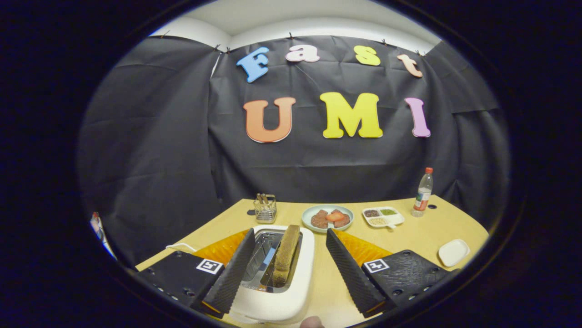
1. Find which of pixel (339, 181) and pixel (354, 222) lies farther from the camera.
Pixel (339, 181).
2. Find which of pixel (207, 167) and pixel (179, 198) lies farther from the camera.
Pixel (207, 167).
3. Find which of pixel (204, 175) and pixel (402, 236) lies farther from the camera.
Pixel (204, 175).
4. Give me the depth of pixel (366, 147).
754 millimetres.
